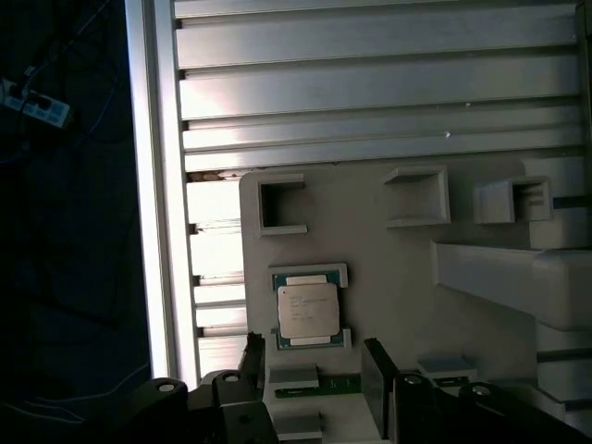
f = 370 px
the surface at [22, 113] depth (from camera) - 1.097 metres
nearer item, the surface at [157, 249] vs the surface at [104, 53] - the surface at [157, 249]
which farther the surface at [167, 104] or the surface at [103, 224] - the surface at [103, 224]
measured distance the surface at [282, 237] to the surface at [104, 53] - 1.144 metres
